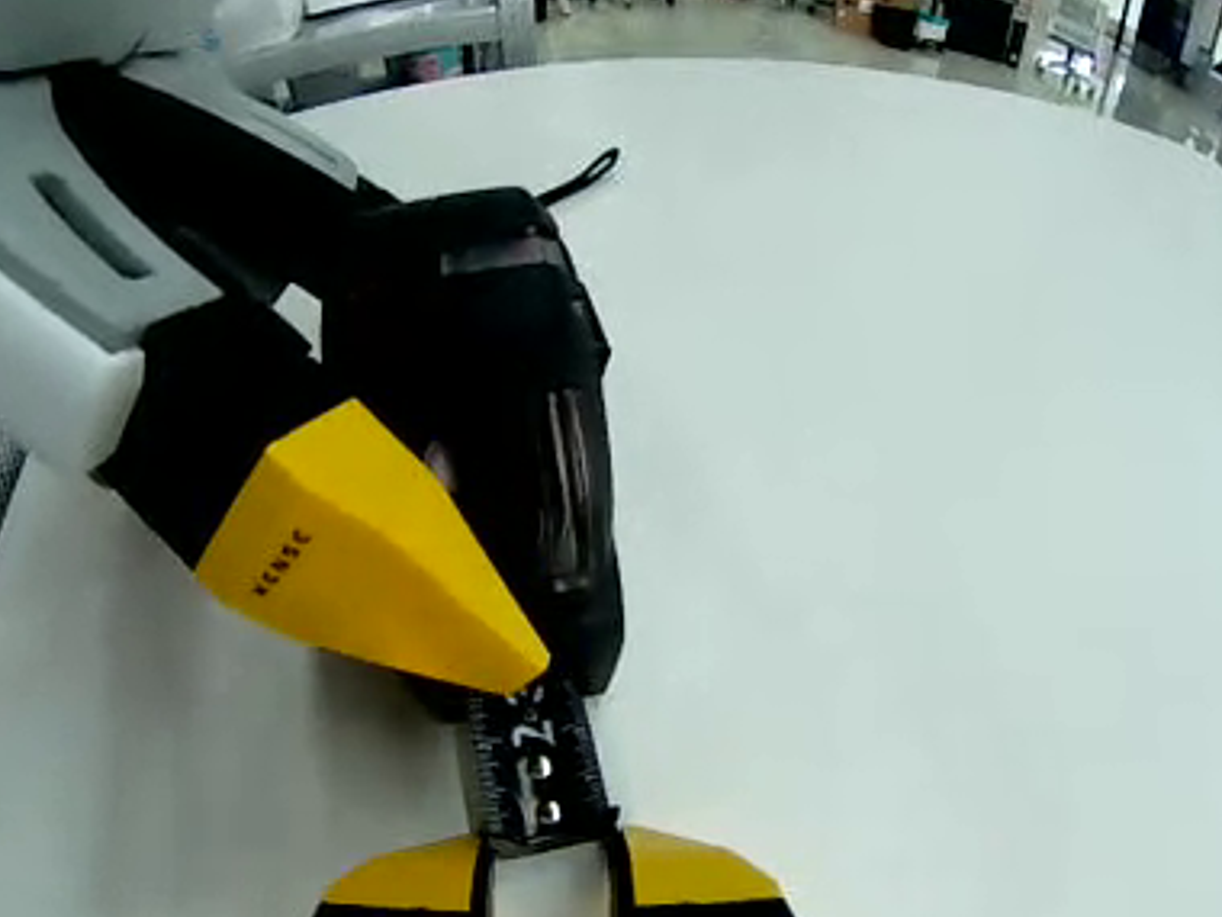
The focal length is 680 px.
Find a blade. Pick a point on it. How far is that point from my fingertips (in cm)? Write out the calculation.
Where the fingertips would meet: pixel (579, 826), depth ≈ 12.5 cm
Blade: pixel (528, 767), depth ≈ 11.6 cm
Ahead = object depth − fingertip depth = 11.6 − 12.5 = -0.9 cm
Right of the fingertips ≈ -0.9 cm
Down from the fingertips ≈ -1.7 cm
Straight-line distance = √(ahead² + right² + down²) = √((-0.9)² + (-0.9)² + (-1.7)²) = 2.1 cm
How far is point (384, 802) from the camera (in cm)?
12.9
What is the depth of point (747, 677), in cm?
14.3
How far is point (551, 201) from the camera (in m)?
0.271
